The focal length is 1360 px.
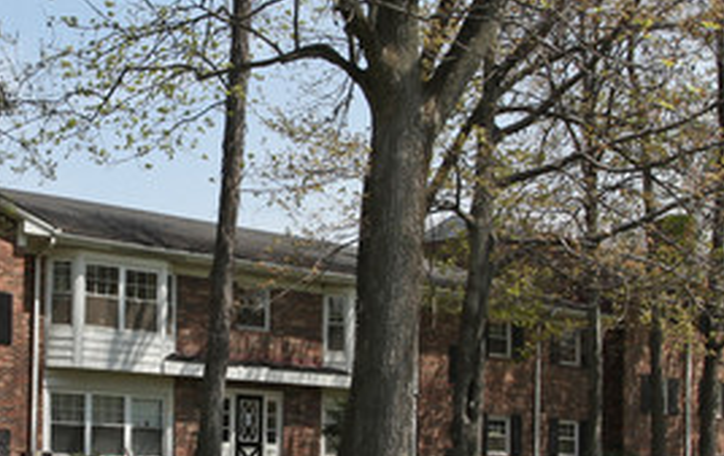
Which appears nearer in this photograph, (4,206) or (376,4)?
(376,4)

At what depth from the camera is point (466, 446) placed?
758 inches

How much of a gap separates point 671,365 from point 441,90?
31.0m

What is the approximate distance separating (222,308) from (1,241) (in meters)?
6.83

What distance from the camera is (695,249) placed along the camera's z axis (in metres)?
20.5

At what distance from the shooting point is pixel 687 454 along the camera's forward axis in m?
44.7

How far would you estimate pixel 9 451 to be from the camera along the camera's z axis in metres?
27.6

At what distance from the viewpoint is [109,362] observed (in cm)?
2926

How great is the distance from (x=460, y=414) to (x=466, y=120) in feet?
13.7

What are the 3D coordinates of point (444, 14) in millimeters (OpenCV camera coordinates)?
(864, -2290, 14952)

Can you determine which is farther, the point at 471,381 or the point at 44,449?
the point at 44,449

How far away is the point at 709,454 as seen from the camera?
32.2 m

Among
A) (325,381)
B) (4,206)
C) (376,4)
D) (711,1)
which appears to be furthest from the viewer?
(325,381)

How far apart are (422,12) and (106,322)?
15844mm

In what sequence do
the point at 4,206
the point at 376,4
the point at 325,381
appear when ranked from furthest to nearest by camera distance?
the point at 325,381 → the point at 4,206 → the point at 376,4

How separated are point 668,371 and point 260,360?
1678 centimetres

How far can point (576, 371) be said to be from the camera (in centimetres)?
4150

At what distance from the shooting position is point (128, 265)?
30036 mm

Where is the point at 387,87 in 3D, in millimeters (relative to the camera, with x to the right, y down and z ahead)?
(260, -1513, 14913)

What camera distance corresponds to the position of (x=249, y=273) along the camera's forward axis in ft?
108

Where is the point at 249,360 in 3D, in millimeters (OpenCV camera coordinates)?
(-2668, 3147, 32272)

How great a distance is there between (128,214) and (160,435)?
6745mm
